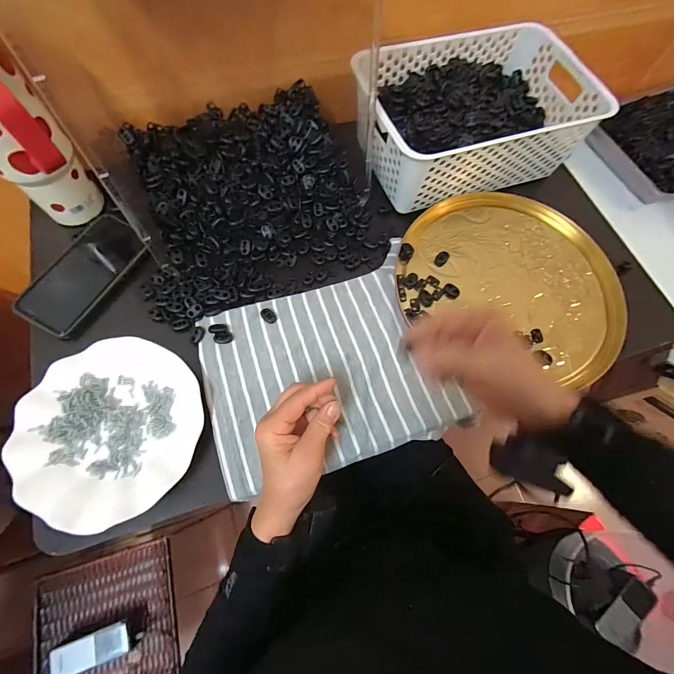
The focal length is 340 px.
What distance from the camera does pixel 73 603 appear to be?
66.3 centimetres

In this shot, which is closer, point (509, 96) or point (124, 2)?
point (124, 2)

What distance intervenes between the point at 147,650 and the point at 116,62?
945mm

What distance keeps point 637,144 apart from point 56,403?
104.9cm

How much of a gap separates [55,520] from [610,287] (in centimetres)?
68.9

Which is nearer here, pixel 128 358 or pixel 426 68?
pixel 128 358

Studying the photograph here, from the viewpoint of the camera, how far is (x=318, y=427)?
322mm

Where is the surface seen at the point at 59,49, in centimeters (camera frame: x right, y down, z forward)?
(-29.0, -30.1, 35.8)

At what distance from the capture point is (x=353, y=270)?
0.46m

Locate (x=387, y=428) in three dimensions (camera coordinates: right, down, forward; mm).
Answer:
(57, 103, 386)

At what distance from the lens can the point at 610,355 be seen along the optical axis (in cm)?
41.5

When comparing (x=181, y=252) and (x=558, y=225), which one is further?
(x=558, y=225)

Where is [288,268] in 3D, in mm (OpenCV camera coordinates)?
(-64, -91, 455)

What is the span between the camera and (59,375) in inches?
14.61

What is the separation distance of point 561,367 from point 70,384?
1.872 feet

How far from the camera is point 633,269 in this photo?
495 mm

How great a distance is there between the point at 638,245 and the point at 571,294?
434mm

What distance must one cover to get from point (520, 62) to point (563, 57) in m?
0.07

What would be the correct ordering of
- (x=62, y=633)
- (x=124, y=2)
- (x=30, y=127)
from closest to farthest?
(x=30, y=127), (x=124, y=2), (x=62, y=633)

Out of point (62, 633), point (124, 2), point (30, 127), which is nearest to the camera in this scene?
point (30, 127)

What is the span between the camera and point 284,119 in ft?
1.52

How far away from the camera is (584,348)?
0.43 m

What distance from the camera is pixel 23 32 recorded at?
32.9 centimetres
